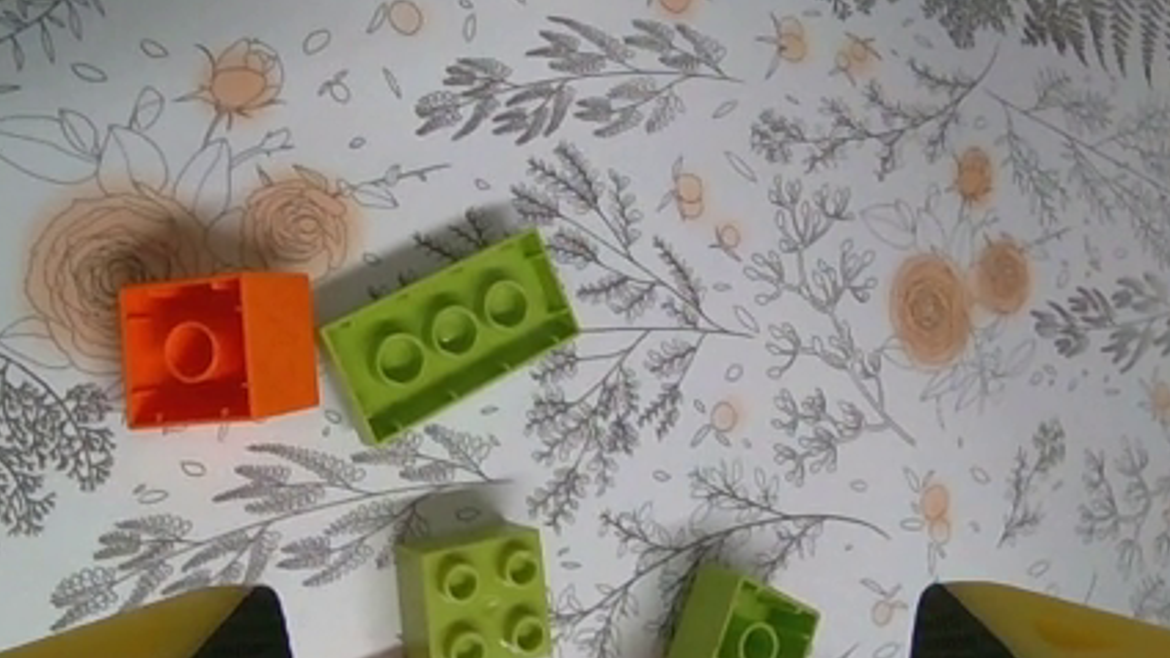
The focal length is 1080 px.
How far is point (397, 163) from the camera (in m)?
0.280
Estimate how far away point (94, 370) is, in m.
0.238
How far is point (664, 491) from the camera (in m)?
0.309
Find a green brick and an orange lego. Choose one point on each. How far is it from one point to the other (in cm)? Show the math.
Green brick: pixel (436, 342), depth ≈ 26.6 cm
Orange lego: pixel (216, 348), depth ≈ 22.9 cm
Offset across the image ≈ 4.2 cm
Depth offset = 26.6 - 22.9 = 3.7 cm
Distance = √(offset across the image² + depth offset²) = √(4.2² + 3.7²) = 5.6 cm
